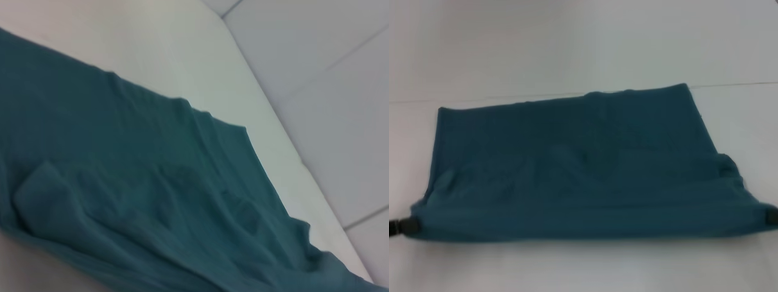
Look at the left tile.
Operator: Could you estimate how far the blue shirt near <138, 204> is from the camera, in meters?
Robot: Roughly 0.374m.
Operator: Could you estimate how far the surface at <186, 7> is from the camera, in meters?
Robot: Roughly 1.022m.
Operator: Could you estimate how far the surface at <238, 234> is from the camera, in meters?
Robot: Roughly 0.479m.
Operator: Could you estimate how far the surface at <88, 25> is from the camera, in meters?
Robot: Roughly 0.530m.
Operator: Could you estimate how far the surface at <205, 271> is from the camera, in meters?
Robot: Roughly 0.380m.
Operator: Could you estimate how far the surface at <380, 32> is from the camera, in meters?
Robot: Roughly 0.995m.
